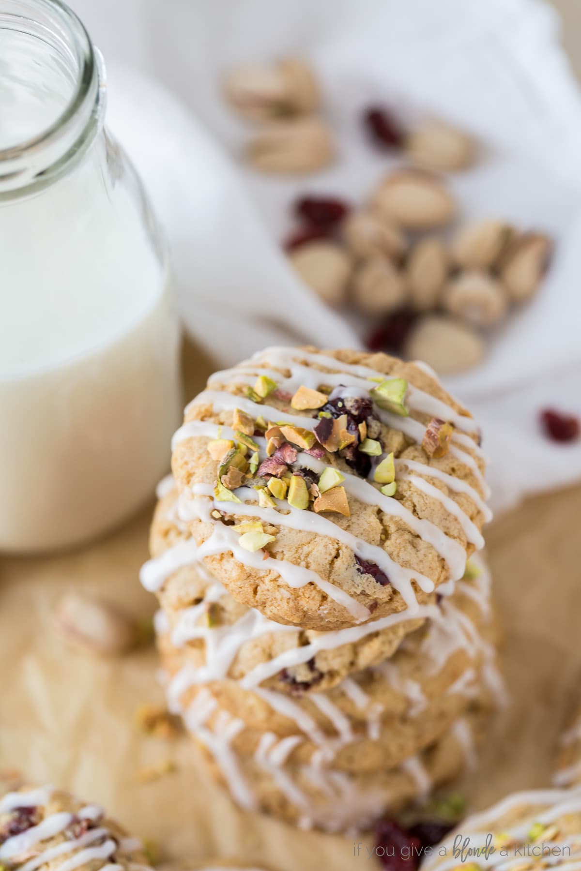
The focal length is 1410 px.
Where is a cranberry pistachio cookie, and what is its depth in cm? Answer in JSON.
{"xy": [329, 486], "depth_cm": 24.8}
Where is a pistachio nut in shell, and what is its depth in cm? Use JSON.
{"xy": [272, 90], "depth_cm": 37.3}
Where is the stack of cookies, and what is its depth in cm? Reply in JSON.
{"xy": [326, 585], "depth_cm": 24.5}
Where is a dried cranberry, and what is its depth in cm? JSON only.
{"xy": [321, 211], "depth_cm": 36.4}
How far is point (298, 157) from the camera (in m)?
0.367
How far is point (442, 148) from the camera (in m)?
0.368
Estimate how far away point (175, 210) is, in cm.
33.7
